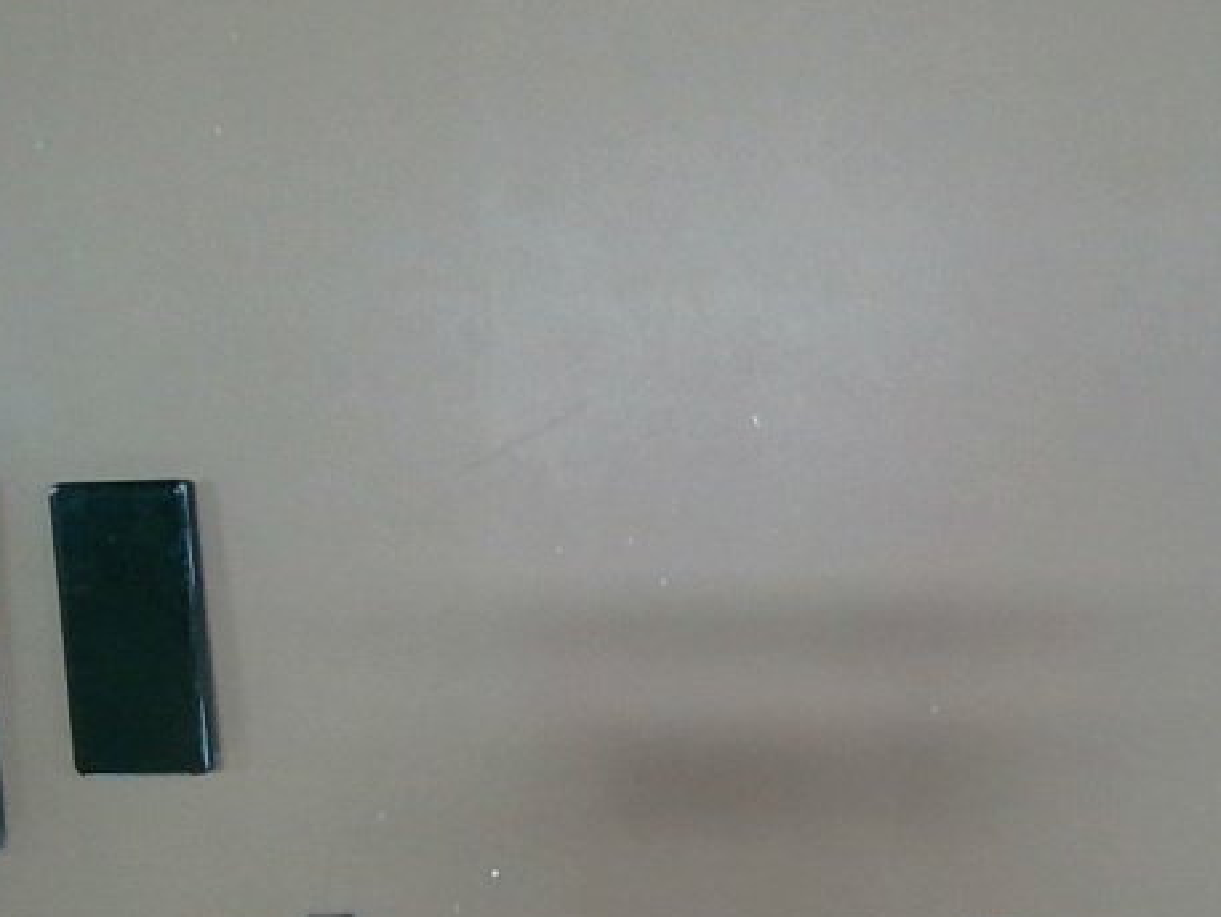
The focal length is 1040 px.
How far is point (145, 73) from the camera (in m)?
0.512
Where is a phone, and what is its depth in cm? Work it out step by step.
Pixel: (134, 627)
Edge pixels: (120, 483), (148, 775)
Apparent span = √((148 − 120)² + (775 − 483)²) = 293 px
Real span ≈ 15.7 cm
Depth = focal length × real span / apparent span = 1040 × 15.7 / 293 = 55.7 cm
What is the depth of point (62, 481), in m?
0.537
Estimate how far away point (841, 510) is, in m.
0.541
